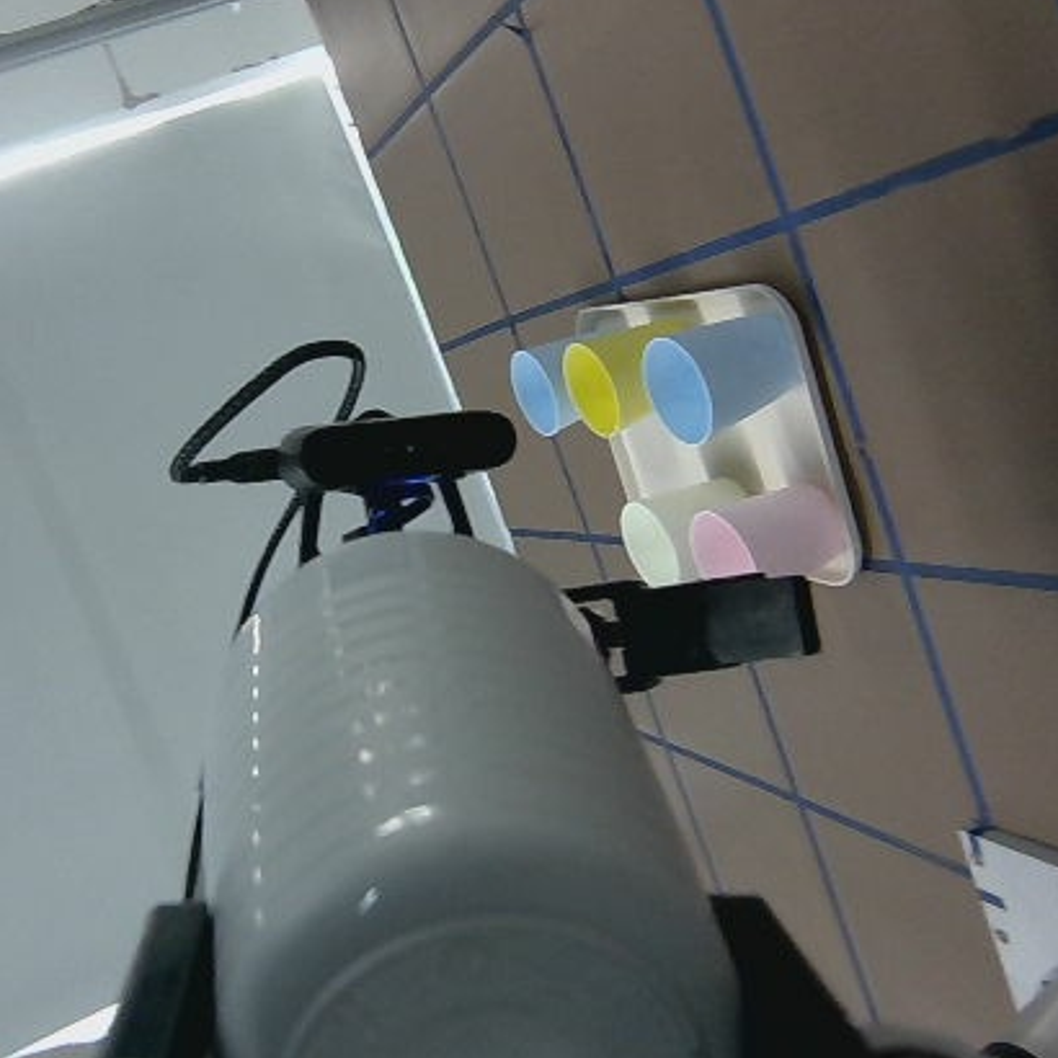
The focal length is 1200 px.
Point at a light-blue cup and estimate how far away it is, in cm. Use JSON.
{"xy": [710, 372], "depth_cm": 76.8}
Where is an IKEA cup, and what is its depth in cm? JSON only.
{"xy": [602, 365], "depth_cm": 89.0}
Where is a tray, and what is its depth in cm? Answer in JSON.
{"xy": [780, 447], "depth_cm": 86.2}
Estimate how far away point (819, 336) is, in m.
0.777
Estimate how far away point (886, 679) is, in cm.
86.0
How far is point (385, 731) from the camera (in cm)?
14.7
